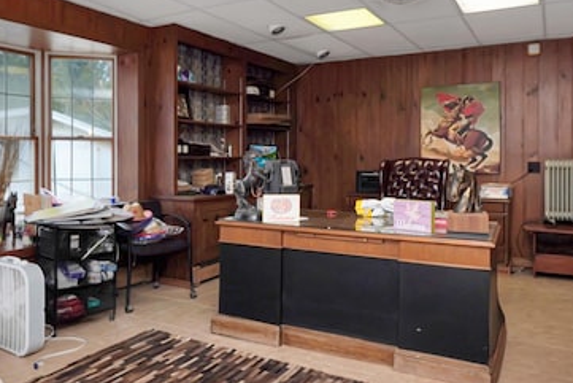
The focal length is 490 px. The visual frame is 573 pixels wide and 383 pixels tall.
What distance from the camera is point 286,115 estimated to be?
273 inches

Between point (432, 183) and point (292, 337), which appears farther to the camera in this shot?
point (432, 183)

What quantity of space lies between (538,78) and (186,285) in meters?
4.46

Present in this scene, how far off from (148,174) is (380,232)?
107 inches

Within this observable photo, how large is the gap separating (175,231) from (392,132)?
3.26m

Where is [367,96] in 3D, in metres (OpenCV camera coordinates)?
(1.08, -1.29, 6.56)

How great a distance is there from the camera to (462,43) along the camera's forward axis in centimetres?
564

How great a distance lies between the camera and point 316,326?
3.30 meters

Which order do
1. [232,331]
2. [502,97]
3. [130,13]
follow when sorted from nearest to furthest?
[232,331] → [130,13] → [502,97]

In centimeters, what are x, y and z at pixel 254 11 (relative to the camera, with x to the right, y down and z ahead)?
(-29, -163, 431)

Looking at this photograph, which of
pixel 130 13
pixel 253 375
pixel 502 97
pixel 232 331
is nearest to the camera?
pixel 253 375

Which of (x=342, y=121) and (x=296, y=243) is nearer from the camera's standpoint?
(x=296, y=243)

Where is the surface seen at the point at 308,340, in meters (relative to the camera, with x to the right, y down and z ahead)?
(0.14, 0.95, 3.29)

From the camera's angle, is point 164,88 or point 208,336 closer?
point 208,336

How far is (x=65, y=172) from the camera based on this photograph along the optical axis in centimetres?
471

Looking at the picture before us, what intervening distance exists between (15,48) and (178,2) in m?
1.62

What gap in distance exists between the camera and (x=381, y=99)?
6464mm

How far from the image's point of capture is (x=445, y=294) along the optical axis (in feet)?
9.42

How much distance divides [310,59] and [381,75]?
976mm

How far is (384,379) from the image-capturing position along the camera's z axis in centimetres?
293

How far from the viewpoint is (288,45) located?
5678 millimetres

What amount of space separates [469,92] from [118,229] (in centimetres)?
430

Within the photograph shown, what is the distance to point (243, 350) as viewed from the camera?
332cm
